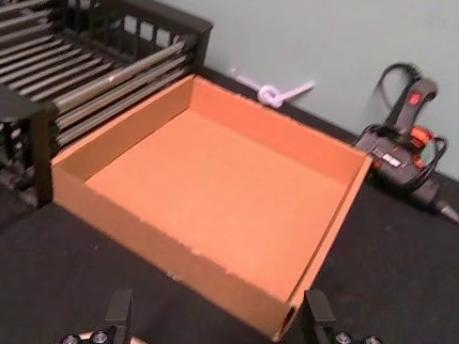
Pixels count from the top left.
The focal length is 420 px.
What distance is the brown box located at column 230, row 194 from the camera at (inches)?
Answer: 14.5 inches
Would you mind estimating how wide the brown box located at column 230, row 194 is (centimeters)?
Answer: 19.8 centimeters
